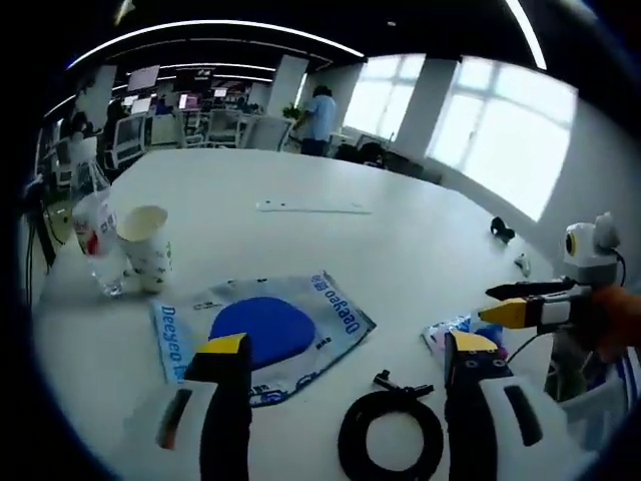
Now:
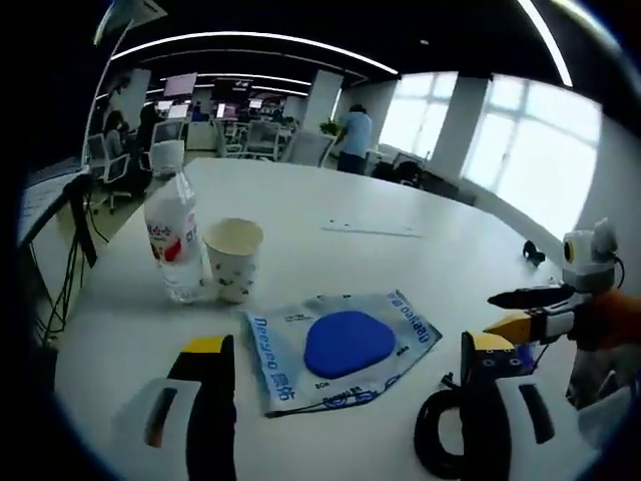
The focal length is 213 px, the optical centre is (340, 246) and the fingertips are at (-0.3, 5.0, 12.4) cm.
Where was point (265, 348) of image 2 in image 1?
[170, 338]
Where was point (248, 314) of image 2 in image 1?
[156, 302]
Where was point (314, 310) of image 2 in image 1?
[224, 296]
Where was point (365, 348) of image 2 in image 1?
[276, 339]
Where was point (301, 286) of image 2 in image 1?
[220, 271]
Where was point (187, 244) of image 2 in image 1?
[103, 235]
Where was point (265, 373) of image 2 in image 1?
[166, 365]
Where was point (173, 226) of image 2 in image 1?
[89, 219]
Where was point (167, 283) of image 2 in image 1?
[96, 277]
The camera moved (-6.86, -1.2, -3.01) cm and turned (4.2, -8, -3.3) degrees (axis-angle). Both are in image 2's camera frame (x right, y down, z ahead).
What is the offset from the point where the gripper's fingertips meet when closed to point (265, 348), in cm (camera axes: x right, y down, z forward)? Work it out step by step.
In image 1: (170, 338)
Lens distortion: too large to triangulate
Depth by eye ≈ 17.6 cm
Right of the camera ≈ -7.1 cm
Down from the camera ≈ 9.6 cm
From the fingertips = (right, down, depth) - fingertips = (-7.1, 9.6, 17.6) - (-0.3, 5.0, 12.4) = (-6.8, 4.6, 5.2) cm
Between the fingers? no
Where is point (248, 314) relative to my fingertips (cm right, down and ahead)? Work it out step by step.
In image 1: (156, 302)
Lens distortion: too large to triangulate
Depth by eye ≈ 19.2 cm
Right of the camera ≈ -9.2 cm
Down from the camera ≈ 6.8 cm
From the fingertips = (right, down, depth) - fingertips = (-9.2, 6.8, 19.2) - (-0.3, 5.0, 12.4) = (-8.9, 1.8, 6.8) cm
Between the fingers? no
